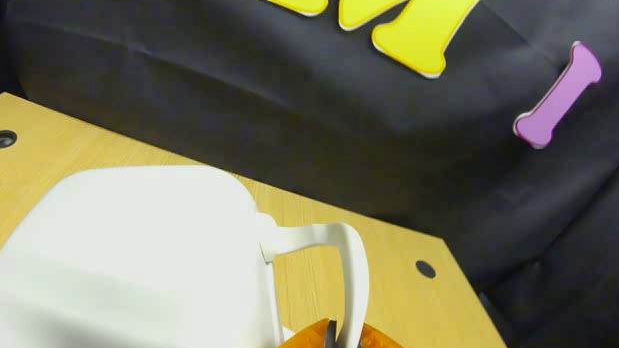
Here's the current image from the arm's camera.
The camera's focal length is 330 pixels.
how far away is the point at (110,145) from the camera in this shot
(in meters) 0.467
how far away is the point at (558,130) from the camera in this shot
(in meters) 0.562
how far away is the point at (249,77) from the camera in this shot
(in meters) 0.474
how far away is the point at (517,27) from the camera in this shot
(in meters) 0.440
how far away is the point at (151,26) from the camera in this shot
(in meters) 0.405
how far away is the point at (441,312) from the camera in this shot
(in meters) 0.504
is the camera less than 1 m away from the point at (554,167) Yes
